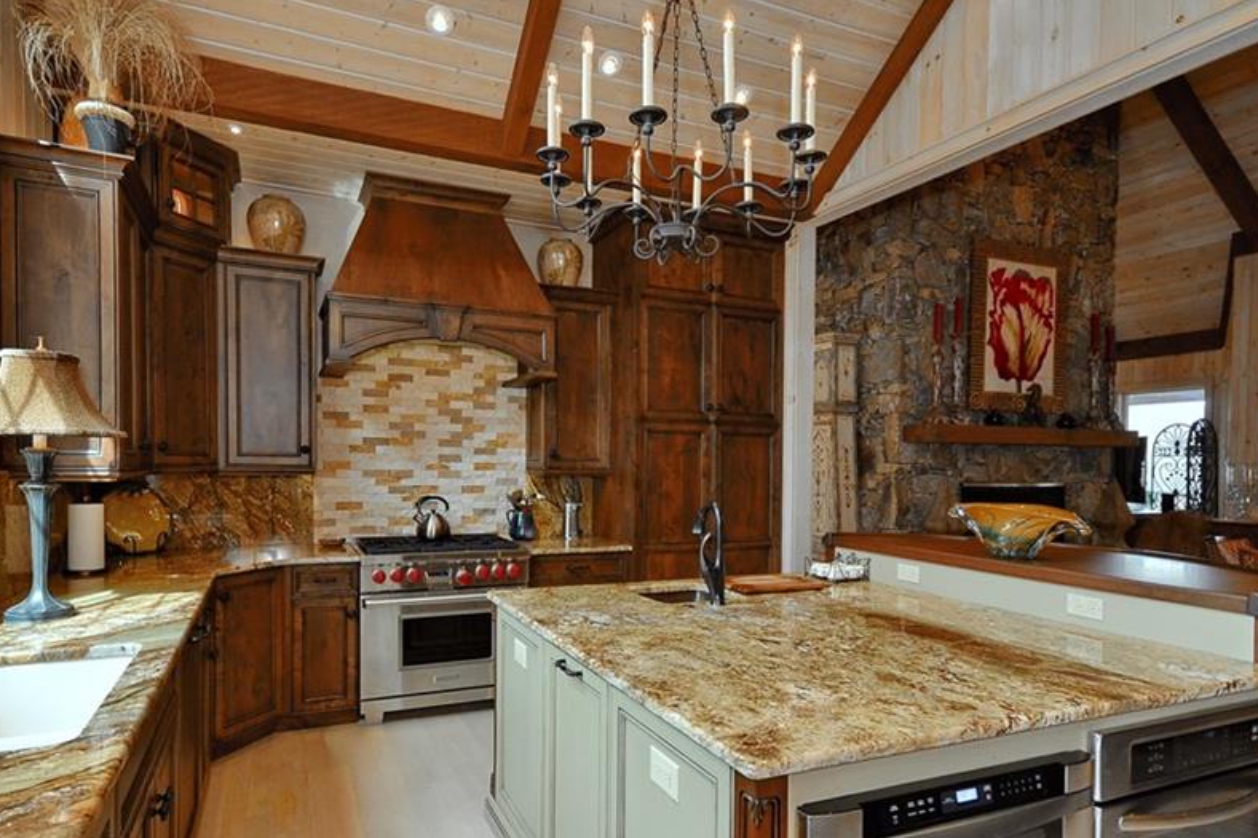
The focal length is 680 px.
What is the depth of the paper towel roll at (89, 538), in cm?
290.4
